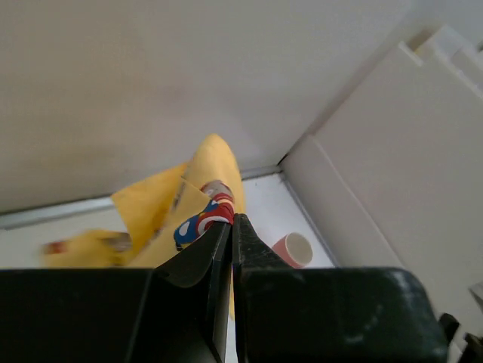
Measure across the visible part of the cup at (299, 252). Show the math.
Physical size ≈ 8.6 cm
Endpoints: (282, 237), (309, 262)
Size in pixels = √((309 − 282)² + (262 − 237)²) = 37 px
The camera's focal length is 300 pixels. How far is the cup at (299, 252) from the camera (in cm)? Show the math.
Distance = focal length × physical size ÷ size in pixels = 300 × 8.6 ÷ 37 = 69.7 cm
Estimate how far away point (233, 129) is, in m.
0.669
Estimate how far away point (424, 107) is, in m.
0.683
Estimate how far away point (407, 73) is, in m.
0.695
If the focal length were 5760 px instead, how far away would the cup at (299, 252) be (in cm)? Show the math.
Distance = focal length × physical size ÷ size in pixels = 5760 × 8.6 ÷ 37 = 1338.8 cm
